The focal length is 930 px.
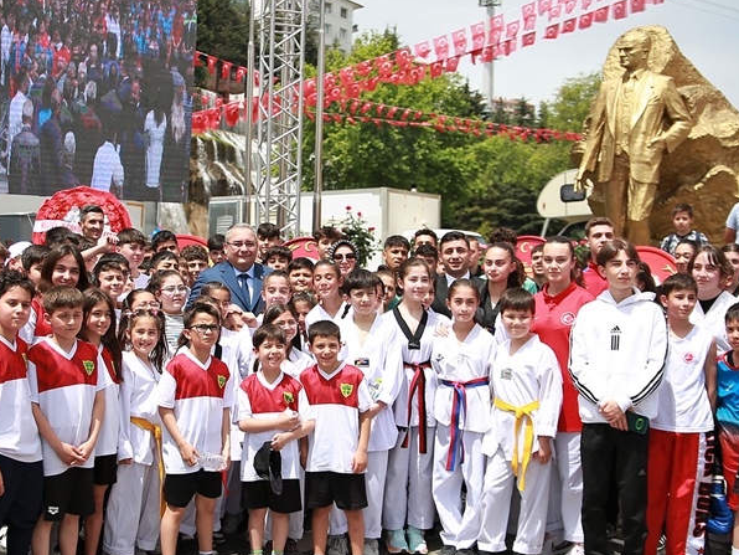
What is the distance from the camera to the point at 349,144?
1353 inches

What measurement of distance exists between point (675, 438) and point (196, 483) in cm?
246

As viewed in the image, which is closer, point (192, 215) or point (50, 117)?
point (50, 117)

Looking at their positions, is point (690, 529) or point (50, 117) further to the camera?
point (50, 117)

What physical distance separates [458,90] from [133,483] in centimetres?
3822

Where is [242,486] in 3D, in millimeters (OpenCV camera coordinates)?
(-701, 1147, 5070)

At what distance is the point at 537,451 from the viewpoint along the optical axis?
16.3 ft

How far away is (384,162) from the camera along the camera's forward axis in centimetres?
3493

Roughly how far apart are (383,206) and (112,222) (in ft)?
41.7

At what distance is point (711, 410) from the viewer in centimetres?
485

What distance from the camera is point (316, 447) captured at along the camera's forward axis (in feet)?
16.1

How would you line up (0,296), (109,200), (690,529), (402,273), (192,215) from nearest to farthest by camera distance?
1. (0,296)
2. (690,529)
3. (402,273)
4. (109,200)
5. (192,215)

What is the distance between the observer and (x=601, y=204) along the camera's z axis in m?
10.4

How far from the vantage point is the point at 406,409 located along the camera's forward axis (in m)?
5.33

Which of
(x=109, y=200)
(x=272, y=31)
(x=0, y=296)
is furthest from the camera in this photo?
(x=272, y=31)

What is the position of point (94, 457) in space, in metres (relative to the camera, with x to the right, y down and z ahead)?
(-1.34, 0.88, 4.45)

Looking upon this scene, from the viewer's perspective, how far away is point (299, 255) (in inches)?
334

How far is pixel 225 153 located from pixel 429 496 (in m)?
25.5

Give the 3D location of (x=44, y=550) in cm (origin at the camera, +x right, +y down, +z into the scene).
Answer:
(-153, 128, 427)

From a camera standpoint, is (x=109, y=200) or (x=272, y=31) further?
(x=272, y=31)

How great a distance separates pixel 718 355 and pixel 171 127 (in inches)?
443

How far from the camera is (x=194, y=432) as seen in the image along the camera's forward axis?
15.5 feet

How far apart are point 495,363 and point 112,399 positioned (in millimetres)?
2057
